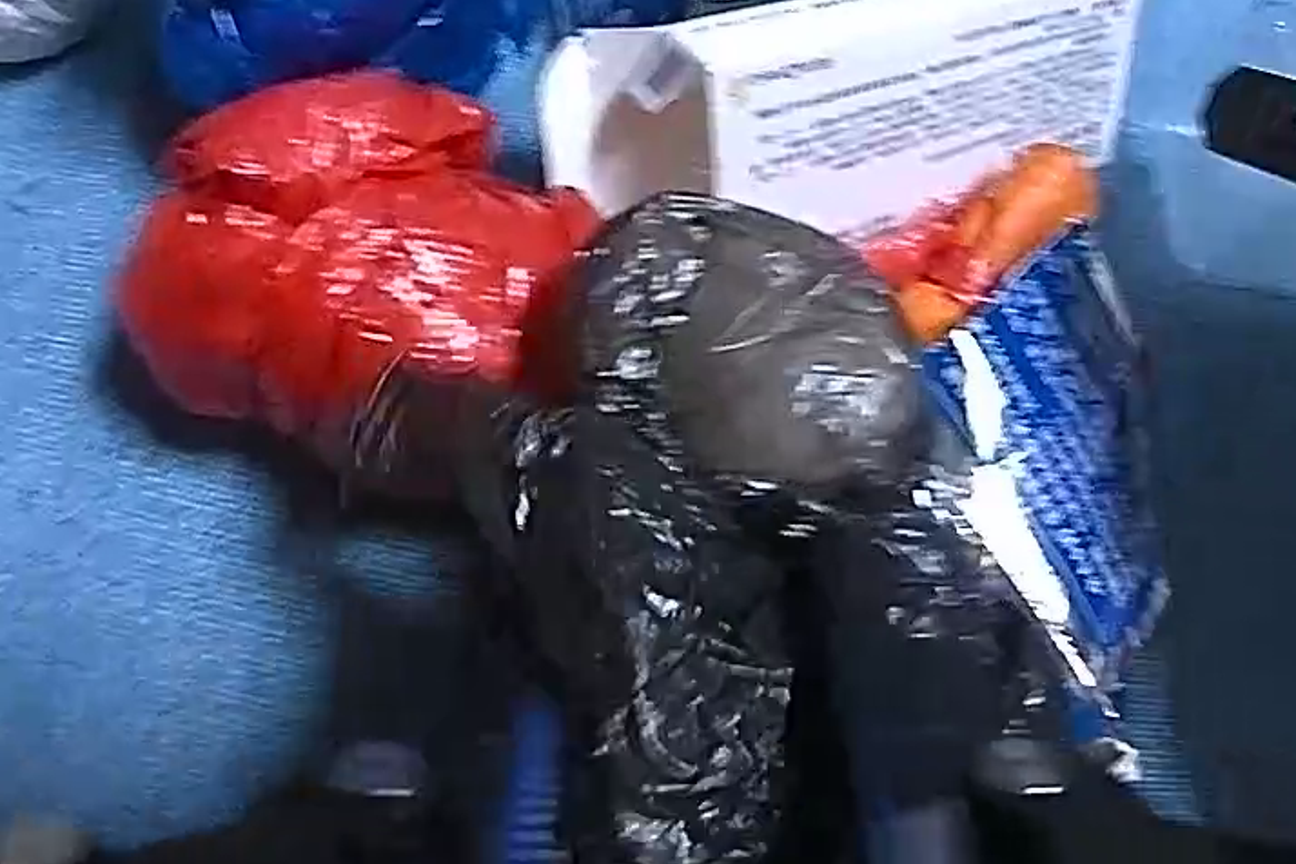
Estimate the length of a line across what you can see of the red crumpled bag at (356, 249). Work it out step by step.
Physical span ≈ 5.4 cm
Edges: (274, 437), (428, 88)
Apparent span = √((428 - 274)² + (437 - 88)²) = 381 px
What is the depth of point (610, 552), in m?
0.101
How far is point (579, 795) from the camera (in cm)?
8.8
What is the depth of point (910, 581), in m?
0.101
